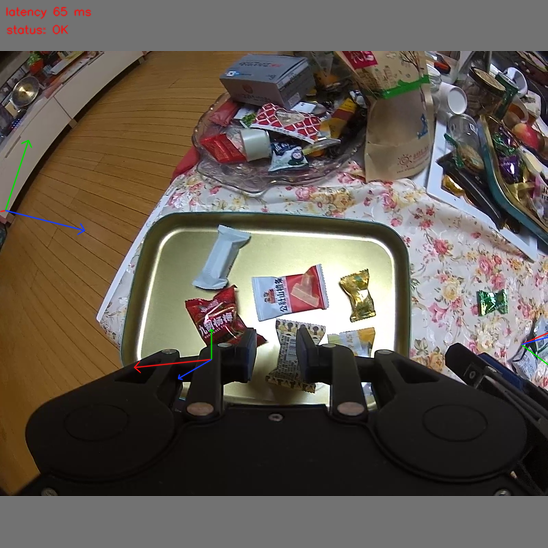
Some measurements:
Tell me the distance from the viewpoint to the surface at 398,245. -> 256mm
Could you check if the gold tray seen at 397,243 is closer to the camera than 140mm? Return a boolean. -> false
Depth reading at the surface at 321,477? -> 39mm
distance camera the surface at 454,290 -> 258mm
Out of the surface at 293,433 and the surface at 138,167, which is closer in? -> the surface at 293,433
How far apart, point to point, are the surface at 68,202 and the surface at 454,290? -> 1256mm
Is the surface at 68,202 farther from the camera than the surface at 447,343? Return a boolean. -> true
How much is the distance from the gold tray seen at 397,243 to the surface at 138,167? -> 887mm
